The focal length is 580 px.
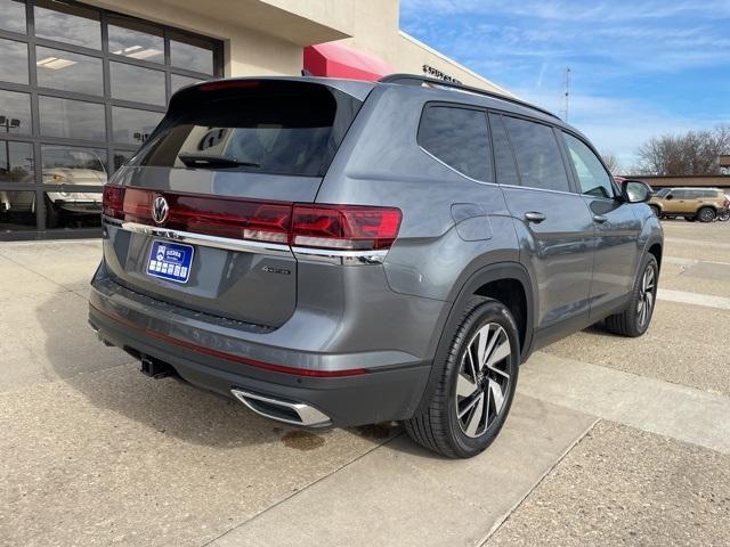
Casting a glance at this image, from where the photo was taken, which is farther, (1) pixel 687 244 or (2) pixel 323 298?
(1) pixel 687 244

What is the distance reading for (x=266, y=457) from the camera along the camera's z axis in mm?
2895

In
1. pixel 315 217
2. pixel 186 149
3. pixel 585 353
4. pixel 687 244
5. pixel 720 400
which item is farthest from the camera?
pixel 687 244

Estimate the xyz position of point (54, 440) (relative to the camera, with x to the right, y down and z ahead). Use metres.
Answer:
(-1.60, 0.86, 2.99)

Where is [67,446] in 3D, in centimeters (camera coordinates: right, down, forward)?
(-150, 87, 294)

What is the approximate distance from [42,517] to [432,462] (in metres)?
1.74

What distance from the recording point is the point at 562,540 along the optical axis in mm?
2340

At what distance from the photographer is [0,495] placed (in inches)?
99.1

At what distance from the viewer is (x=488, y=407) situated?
302cm

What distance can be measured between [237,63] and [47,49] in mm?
3571

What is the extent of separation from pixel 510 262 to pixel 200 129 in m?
1.72

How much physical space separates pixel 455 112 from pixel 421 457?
1.76m

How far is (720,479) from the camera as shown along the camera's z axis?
2.87 meters

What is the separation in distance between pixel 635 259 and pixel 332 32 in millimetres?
9133

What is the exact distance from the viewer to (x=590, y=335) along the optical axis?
5391mm

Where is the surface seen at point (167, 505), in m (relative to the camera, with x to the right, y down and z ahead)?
(-0.84, 0.98, 2.47)

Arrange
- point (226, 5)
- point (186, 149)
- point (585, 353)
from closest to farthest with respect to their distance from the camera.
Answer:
point (186, 149) < point (585, 353) < point (226, 5)

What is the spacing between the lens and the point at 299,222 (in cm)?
223

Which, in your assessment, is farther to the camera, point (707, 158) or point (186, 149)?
point (707, 158)

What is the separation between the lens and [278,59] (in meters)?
12.6

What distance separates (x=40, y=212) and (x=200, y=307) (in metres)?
8.39

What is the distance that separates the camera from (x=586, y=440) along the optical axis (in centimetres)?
322

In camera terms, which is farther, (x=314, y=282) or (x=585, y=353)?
(x=585, y=353)
